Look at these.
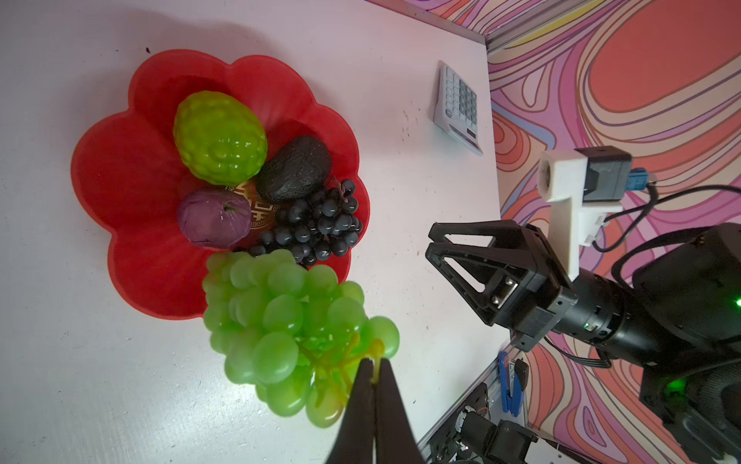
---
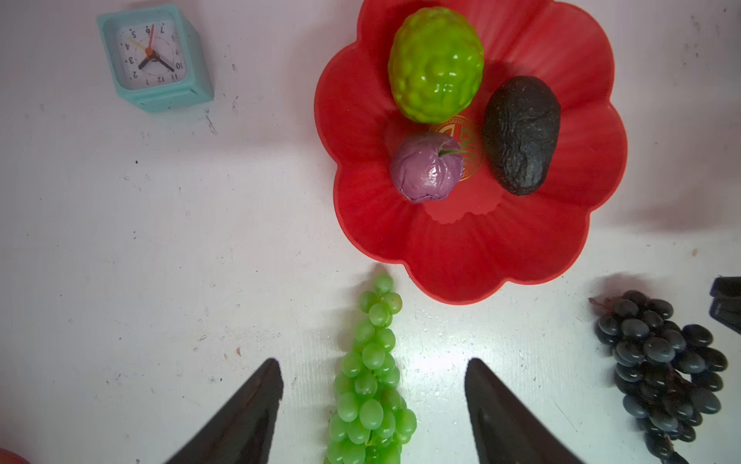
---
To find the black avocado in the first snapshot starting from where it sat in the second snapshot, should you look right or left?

left

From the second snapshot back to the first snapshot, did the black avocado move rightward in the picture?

no

